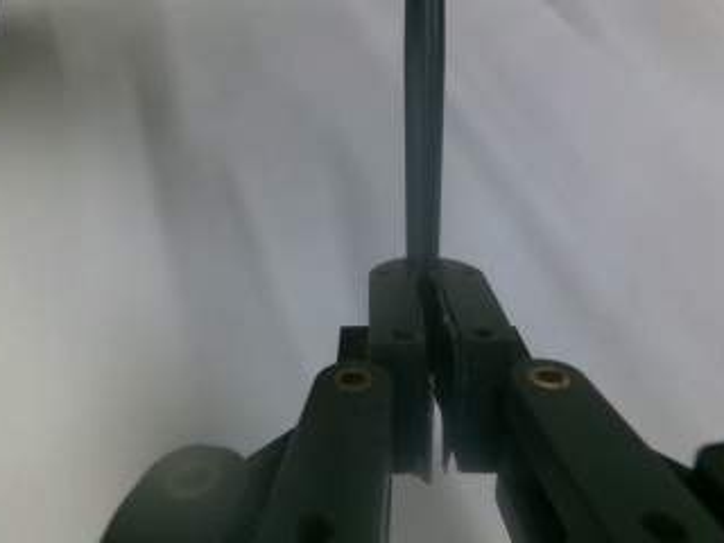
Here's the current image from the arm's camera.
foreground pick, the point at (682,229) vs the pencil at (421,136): pencil at (421,136)
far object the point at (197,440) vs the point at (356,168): point at (356,168)
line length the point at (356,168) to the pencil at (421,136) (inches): 4.9
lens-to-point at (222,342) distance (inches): 7.1
